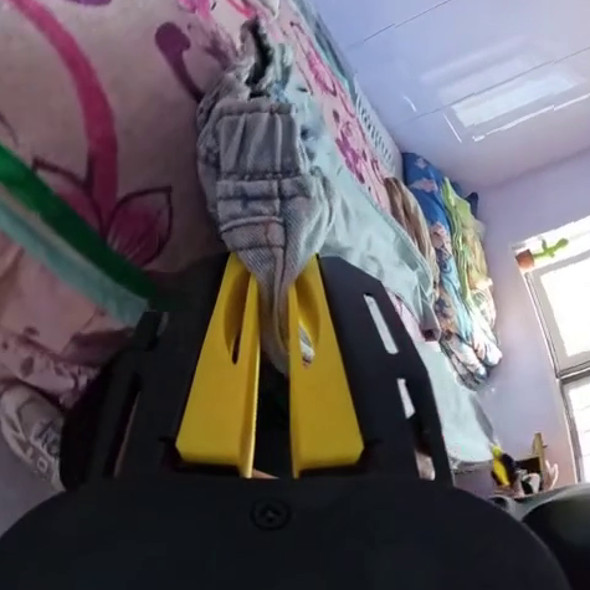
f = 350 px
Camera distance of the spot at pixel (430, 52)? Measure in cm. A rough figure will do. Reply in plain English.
I'd say 191 cm.

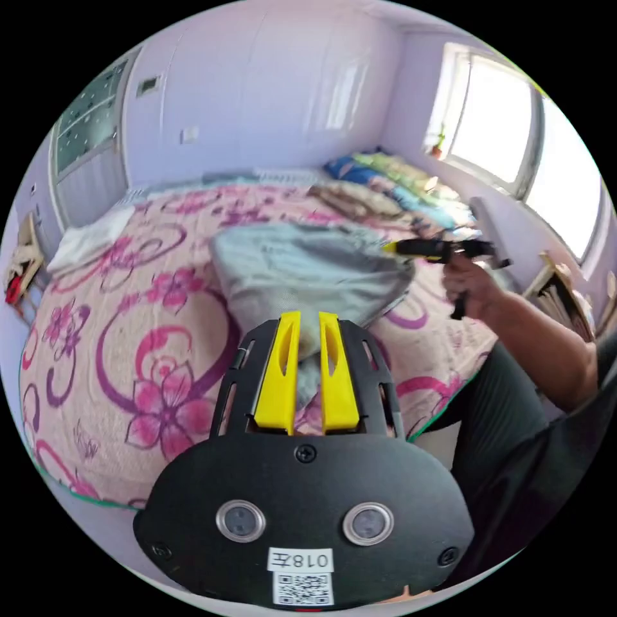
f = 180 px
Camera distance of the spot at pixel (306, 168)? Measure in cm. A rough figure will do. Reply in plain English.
I'd say 165 cm.

